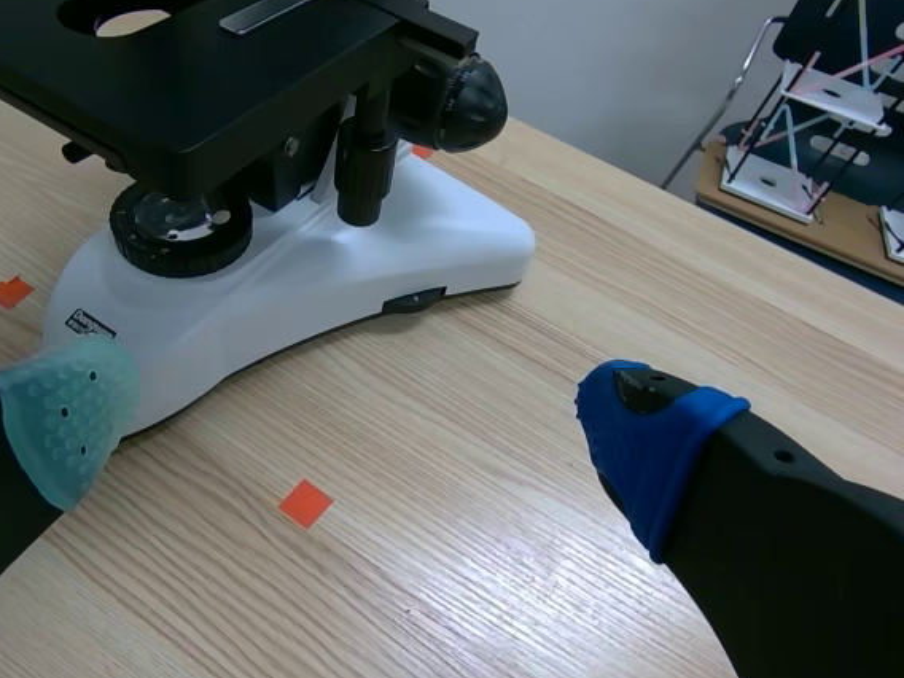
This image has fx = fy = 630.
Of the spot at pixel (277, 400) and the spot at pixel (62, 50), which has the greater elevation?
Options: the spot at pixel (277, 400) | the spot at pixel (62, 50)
the spot at pixel (62, 50)
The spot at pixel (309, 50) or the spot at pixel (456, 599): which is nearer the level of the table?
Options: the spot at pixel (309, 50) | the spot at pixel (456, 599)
the spot at pixel (456, 599)
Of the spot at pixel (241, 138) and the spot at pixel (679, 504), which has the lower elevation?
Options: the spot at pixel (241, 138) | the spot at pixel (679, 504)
the spot at pixel (241, 138)
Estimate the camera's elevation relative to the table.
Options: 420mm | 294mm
294mm
